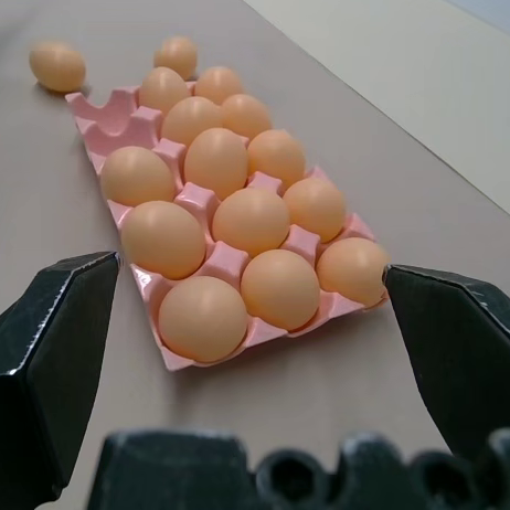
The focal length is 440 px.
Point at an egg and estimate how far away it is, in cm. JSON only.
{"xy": [202, 317], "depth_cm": 18.8}
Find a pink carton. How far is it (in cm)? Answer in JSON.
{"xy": [116, 134], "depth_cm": 30.1}
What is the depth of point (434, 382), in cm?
8.2
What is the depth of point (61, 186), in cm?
29.5
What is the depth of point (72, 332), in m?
0.070
